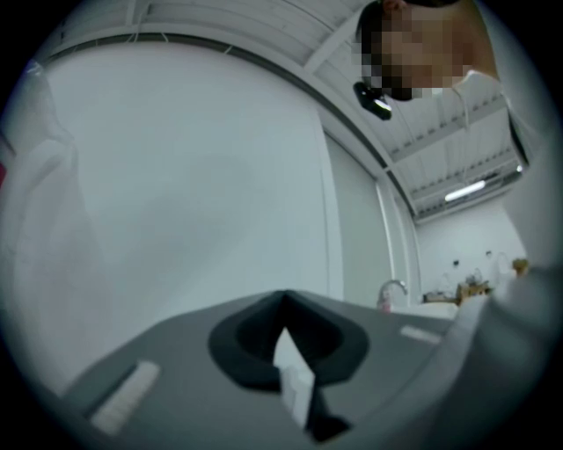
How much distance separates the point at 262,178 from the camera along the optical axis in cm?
39.0

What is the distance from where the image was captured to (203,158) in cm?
30.1

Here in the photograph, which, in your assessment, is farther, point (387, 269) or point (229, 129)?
point (387, 269)

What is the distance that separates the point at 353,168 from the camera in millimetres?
1382

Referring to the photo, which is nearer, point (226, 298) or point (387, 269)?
point (226, 298)

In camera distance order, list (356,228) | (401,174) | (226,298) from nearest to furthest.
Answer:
1. (226,298)
2. (356,228)
3. (401,174)

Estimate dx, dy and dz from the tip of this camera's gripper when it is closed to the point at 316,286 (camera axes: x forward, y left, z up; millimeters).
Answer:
(278, -99, -140)

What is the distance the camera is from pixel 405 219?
2.181m

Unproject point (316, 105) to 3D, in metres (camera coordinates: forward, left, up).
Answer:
(1.003, -0.330, 1.170)

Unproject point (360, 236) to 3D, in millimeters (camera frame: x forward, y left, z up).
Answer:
(990, -637, -94)

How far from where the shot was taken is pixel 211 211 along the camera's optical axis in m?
0.282

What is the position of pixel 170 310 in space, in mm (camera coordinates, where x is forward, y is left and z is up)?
(180, 212, -162)

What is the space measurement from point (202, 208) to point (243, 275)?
177 mm

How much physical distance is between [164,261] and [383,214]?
88.99 inches

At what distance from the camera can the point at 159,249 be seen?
203 mm

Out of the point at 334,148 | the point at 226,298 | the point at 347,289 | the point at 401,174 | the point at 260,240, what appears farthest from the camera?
the point at 401,174

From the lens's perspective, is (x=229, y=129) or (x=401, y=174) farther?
(x=401, y=174)

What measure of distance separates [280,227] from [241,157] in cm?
24.2

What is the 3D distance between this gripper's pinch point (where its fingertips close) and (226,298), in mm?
211

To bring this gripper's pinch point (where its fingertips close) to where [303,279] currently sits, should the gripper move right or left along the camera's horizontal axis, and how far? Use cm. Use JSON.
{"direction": "right", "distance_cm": 5.6}

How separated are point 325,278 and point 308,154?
54.2 cm

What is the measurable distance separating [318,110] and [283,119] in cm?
84.2

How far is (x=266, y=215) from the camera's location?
1.184 ft

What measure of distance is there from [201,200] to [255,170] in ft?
0.621

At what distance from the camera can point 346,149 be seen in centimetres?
141.8

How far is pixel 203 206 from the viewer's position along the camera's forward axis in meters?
0.275

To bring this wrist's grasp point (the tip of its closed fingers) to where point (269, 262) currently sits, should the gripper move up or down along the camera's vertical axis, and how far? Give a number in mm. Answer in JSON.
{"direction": "down", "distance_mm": 40}
